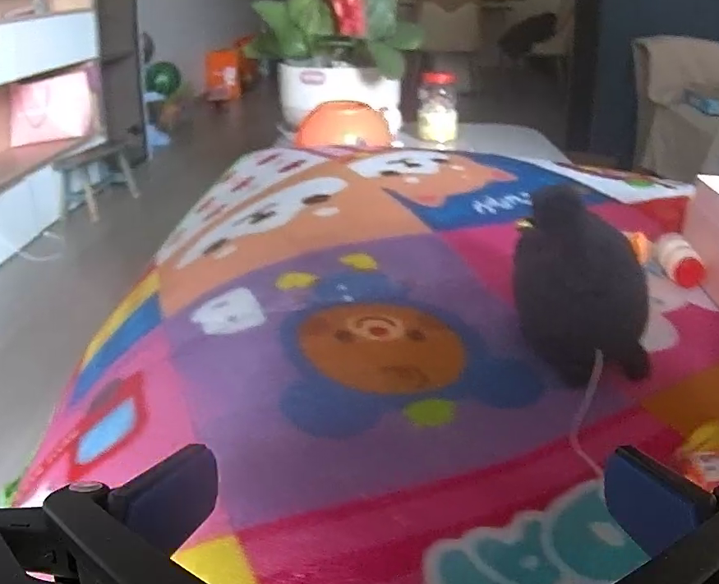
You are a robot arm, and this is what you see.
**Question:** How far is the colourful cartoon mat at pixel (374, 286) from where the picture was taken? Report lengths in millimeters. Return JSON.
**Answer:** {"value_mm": 357}

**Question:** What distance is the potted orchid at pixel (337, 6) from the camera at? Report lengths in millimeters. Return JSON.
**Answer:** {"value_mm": 1124}

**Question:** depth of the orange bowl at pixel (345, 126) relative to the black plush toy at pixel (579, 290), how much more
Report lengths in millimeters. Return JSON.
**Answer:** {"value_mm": 638}

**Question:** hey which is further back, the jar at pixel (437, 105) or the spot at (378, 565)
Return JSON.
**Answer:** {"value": "jar at pixel (437, 105)"}

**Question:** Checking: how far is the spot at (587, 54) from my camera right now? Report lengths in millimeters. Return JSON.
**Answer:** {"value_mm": 2062}

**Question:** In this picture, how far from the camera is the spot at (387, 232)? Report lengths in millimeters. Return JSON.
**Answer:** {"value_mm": 415}

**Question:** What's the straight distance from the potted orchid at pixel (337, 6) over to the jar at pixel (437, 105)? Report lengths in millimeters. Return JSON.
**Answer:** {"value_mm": 290}

